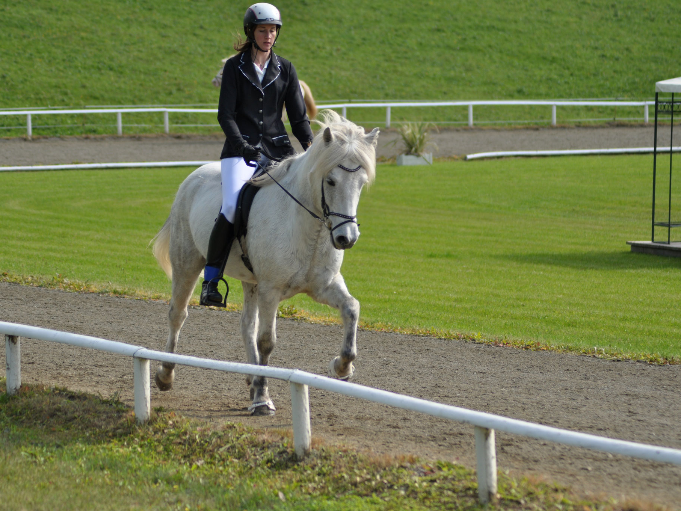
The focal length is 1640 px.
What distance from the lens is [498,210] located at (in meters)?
37.1

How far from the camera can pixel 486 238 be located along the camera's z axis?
31.2m

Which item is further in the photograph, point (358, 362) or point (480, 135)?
point (480, 135)

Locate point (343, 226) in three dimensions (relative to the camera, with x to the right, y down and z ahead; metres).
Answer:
(0.02, -0.19, 10.81)

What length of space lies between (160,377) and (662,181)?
31.7 metres

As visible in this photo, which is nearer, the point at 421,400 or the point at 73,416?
the point at 421,400

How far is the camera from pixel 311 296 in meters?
12.5

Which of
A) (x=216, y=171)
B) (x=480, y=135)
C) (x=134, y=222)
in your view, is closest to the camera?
(x=216, y=171)

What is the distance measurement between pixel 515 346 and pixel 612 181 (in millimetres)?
26772

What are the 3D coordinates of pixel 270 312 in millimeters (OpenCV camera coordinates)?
(-525, 426, 12269)

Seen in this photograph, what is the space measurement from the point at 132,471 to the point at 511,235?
22372mm

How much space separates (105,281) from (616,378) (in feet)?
35.6

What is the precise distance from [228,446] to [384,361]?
5458mm

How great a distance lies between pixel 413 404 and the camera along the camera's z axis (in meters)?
9.07

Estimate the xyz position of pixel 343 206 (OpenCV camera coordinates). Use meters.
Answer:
(0.02, -0.33, 11.00)

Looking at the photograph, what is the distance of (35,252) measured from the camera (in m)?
27.6

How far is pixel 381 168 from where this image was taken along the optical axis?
48668mm

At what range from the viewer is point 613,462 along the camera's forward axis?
32.9ft

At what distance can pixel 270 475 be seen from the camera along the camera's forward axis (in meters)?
9.82

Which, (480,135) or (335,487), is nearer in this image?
(335,487)

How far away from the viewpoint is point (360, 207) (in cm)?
3757

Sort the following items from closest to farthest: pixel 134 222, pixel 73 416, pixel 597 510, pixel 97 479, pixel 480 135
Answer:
pixel 597 510
pixel 97 479
pixel 73 416
pixel 134 222
pixel 480 135

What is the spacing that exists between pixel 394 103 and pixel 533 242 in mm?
44695
